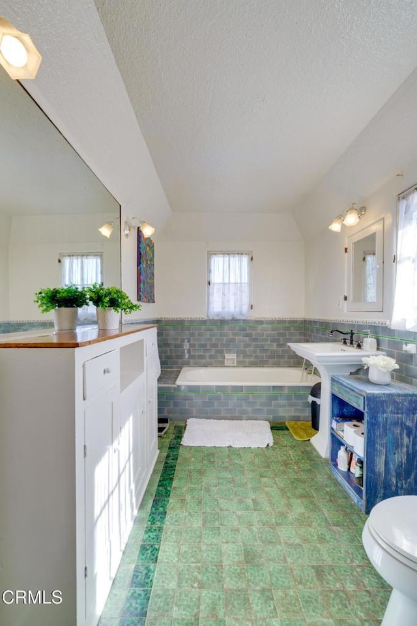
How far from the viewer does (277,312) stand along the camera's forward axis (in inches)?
161

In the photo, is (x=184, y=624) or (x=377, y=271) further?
(x=377, y=271)

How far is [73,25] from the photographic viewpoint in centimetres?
113

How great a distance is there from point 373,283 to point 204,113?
6.69 ft

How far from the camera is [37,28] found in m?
1.04

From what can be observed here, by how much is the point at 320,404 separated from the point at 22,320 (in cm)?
253

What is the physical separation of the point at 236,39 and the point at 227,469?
2.84 metres

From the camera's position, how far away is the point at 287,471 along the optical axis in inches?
83.6

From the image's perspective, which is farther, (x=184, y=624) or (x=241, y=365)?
(x=241, y=365)

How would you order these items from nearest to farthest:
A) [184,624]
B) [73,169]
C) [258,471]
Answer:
[184,624] → [73,169] → [258,471]

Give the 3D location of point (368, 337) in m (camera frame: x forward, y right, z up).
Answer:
(2.35, 1.47, -0.23)

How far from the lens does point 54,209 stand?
138 centimetres

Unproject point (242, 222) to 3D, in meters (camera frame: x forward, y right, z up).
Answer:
(3.81, 0.51, 1.35)

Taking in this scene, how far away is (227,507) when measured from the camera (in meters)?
1.75

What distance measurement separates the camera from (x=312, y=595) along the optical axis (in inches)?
47.3

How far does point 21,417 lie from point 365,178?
294 centimetres

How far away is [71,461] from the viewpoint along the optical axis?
36.2 inches

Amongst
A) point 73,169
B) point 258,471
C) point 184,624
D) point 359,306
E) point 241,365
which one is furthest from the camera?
point 241,365

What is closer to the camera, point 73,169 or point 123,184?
point 73,169

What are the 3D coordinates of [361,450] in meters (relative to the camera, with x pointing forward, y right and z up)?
(1.76, 1.05, -0.94)

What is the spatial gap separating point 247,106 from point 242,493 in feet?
8.99

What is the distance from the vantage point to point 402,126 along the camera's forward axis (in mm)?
1724

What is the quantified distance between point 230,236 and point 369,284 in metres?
2.13
